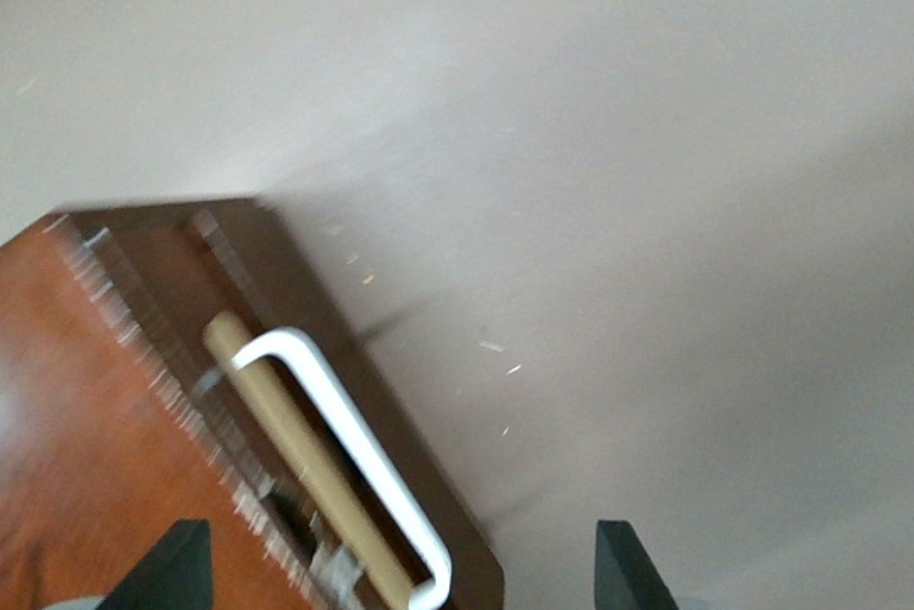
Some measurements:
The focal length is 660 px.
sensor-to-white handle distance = 31.7 cm
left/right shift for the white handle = left 6.6 cm
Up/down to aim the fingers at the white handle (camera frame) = up
